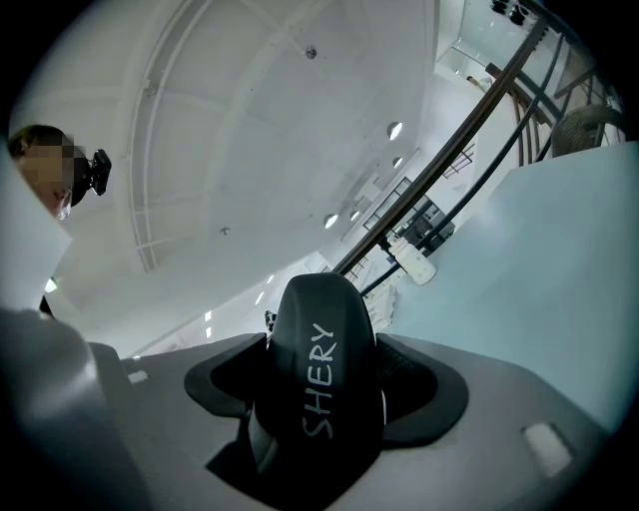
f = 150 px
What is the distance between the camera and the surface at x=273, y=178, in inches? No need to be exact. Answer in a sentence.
The surface at x=273, y=178 is at a depth of 132 in.

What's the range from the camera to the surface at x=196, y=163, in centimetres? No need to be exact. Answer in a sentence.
In this image, the depth of the surface at x=196, y=163 is roughly 178 cm.

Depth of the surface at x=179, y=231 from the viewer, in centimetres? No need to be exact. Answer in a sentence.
Seen from the camera, the surface at x=179, y=231 lies at a depth of 224 cm.

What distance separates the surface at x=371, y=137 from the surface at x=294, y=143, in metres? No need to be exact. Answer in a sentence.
Measured point to point, the surface at x=371, y=137 and the surface at x=294, y=143 are 3.45 m apart.

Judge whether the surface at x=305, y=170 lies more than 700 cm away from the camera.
no

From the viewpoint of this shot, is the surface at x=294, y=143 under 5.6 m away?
yes

